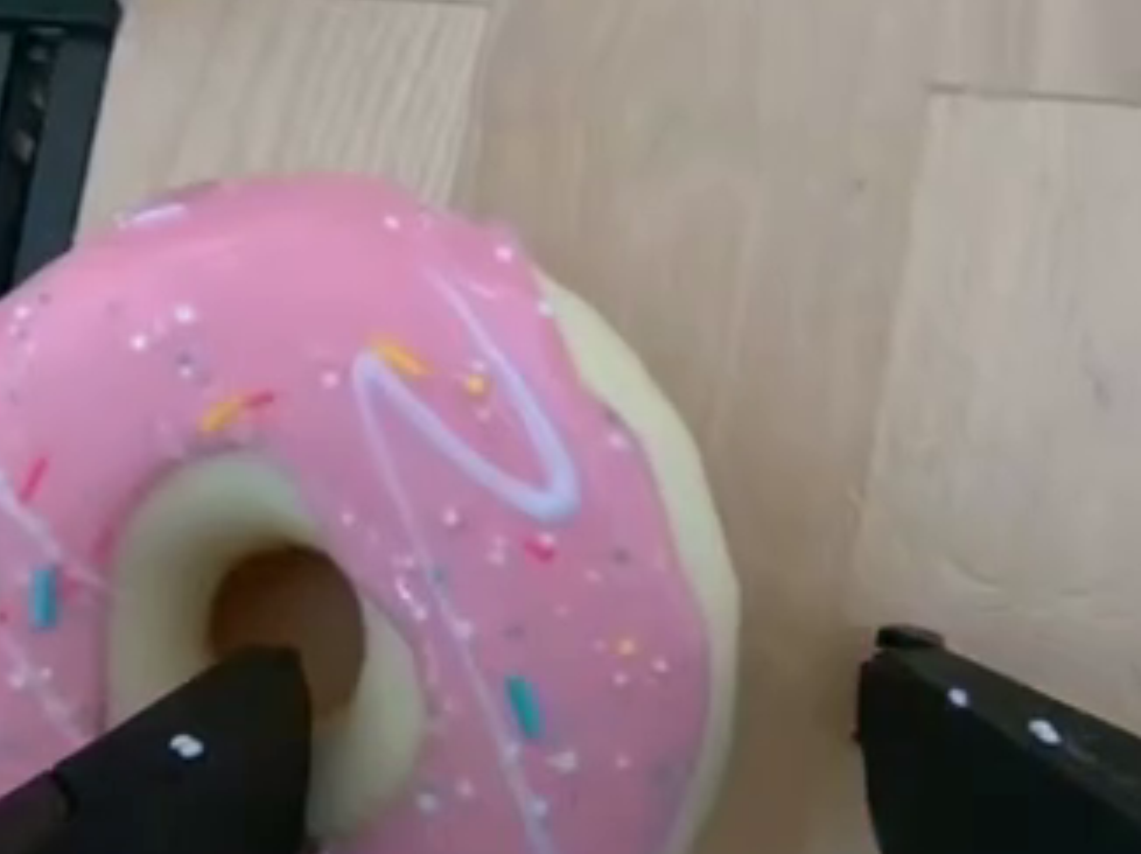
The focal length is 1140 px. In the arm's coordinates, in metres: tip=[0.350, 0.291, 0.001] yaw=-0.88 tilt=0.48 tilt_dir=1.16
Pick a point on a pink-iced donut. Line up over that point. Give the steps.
Pink-iced donut: at (302, 369)
Where the gripper would land: (584, 669)
Error right in the picture ≈ -0.019 m
Error up in the picture ≈ 0.025 m
Picture right, in the arm's axes = (cos(yaw), sin(yaw)) = (cos(-0.88), sin(-0.88)) = (0.637, -0.771)
Picture up, in the arm's axes = (-sin(yaw), cos(yaw)) = (0.771, 0.637)
Move = error right × picture right + error up × picture up = -0.019 × (0.637, -0.771) + 0.025 × (0.771, 0.637) = (0.007, 0.031) m
New position = tip + move = (0.350, 0.291) + (0.007, 0.031) = (0.357, 0.322) m
Length of the move = √(0.007² + 0.031²) = 0.032 m
Already lined up (within 0.02 m)? 0.032 ≥ 0.02, so no
